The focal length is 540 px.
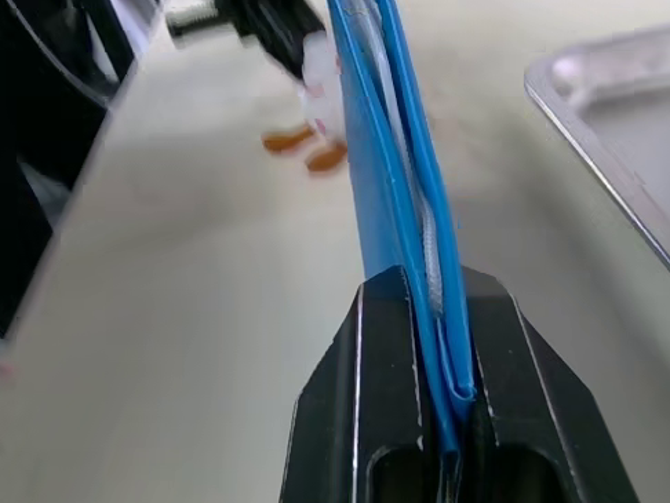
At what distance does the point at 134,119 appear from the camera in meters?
0.39

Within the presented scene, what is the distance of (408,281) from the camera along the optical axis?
0.254ft

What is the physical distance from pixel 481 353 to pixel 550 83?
221 mm

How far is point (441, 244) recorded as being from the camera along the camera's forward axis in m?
0.08

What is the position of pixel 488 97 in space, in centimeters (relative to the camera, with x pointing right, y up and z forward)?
(9.0, 9.0, 30.8)

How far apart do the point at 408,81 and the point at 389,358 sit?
59 millimetres

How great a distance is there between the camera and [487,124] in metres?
0.28

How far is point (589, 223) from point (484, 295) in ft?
0.51

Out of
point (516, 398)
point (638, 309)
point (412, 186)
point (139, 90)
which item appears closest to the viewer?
point (516, 398)

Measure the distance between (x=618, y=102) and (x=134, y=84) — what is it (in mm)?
360

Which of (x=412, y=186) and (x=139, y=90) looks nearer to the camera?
(x=412, y=186)

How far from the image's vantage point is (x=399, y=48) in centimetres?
11.0

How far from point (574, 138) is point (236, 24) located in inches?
7.98

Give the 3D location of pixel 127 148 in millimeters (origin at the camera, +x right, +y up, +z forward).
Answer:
(-133, 67, 355)

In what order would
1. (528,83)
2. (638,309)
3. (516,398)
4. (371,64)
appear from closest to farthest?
(516,398), (371,64), (638,309), (528,83)

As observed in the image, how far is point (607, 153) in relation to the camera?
0.21 meters

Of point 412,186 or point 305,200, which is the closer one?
point 412,186

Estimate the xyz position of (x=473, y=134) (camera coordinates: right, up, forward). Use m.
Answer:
(0.073, 0.062, 0.280)

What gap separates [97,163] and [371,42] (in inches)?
11.10

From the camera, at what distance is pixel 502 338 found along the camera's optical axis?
0.07m

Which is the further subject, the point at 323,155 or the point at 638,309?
the point at 323,155

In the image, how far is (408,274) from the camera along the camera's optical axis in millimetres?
77

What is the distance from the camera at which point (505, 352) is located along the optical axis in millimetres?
67
